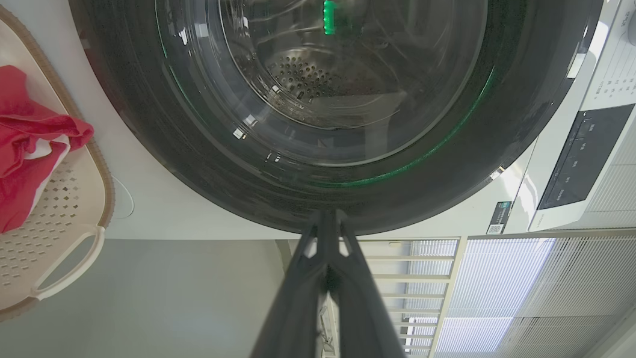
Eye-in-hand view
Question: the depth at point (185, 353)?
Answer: The camera is 33.6 inches from point (185, 353).

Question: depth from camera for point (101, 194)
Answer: The camera is 17.0 inches from point (101, 194).

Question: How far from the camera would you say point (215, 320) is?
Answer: Point (215, 320) sits about 40.9 inches away.

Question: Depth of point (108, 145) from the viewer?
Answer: Around 16.6 inches.

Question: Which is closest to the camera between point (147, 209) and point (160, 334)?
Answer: Point (147, 209) sits closer.

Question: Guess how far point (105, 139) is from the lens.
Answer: Roughly 16.4 inches from the viewpoint.

